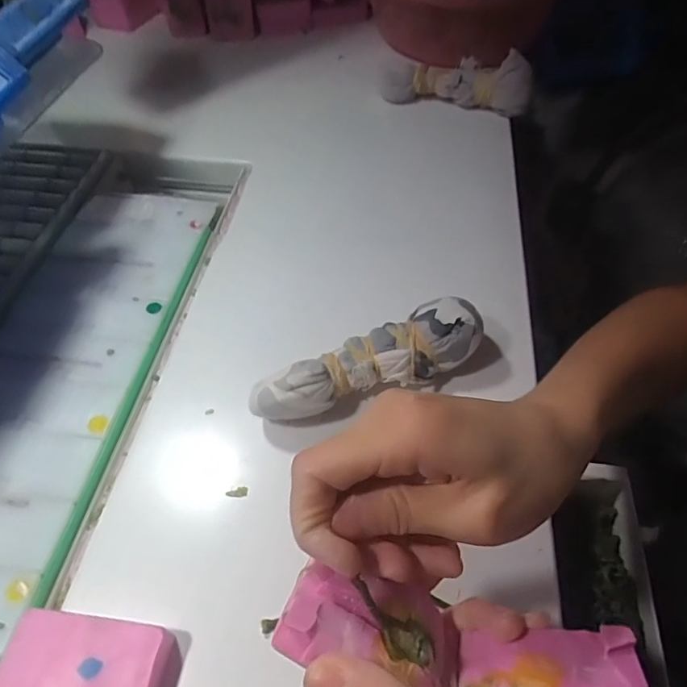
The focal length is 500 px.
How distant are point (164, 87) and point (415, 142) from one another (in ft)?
1.106

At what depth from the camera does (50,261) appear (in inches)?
16.14

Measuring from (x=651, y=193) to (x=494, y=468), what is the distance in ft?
3.051

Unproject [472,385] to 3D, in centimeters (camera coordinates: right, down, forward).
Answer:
(8.6, 2.9, 33.4)

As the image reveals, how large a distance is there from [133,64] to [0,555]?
62.1cm

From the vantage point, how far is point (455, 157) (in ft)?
1.949

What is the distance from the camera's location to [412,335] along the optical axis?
31.8cm

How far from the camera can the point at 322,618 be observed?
0.171 meters

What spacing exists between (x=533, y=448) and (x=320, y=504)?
76mm

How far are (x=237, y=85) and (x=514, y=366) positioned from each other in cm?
52.2

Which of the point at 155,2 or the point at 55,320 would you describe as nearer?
the point at 55,320

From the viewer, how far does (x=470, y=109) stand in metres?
0.526

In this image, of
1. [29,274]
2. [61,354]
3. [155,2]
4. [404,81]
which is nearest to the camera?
[61,354]

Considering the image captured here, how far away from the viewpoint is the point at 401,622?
0.600ft

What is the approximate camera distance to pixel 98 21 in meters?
0.688

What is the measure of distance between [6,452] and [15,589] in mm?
83

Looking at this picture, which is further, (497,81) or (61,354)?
(497,81)

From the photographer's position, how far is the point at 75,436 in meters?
0.308

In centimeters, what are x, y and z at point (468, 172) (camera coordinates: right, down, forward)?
(15.0, -20.4, 60.4)

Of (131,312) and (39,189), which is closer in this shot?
(131,312)

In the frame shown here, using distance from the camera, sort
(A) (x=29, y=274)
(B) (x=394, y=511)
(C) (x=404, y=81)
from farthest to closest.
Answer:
(C) (x=404, y=81) → (A) (x=29, y=274) → (B) (x=394, y=511)

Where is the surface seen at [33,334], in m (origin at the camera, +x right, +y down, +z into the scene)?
(-0.217, -0.006, 0.360)

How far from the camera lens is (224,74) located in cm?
63.8
